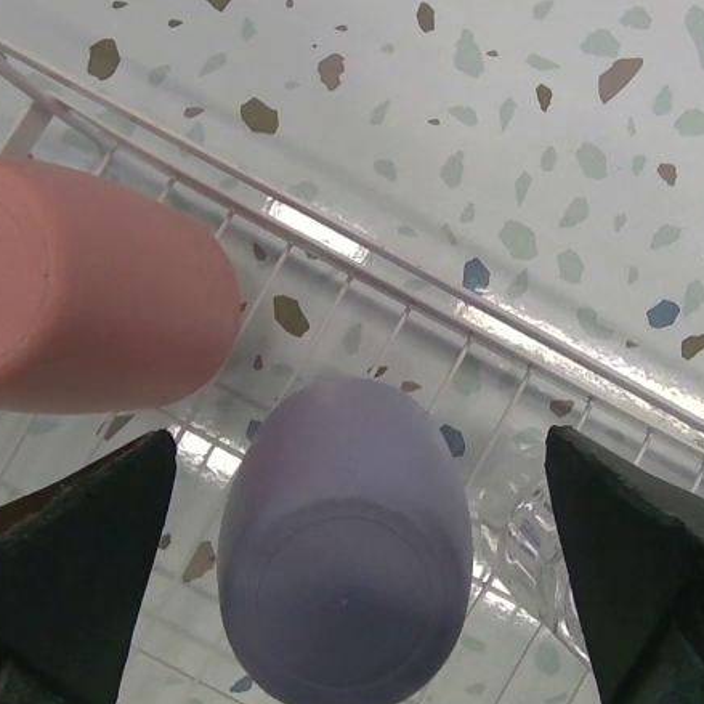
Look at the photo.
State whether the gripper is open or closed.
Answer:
It is open.
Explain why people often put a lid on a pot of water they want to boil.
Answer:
A lid traps heat and steam, so the water boils sooner.
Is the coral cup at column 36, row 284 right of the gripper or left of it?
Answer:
left
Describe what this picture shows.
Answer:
A gripper's dark fingers reach down on either side of an upturned lavender cup on a white wire rack, with a coral cup to the left, a clear object to the right and a speckled surface underneath.
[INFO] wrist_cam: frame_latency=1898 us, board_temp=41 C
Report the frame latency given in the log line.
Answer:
The frame latency is 1898 us.
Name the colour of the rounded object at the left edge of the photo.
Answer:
It is a coral pink.
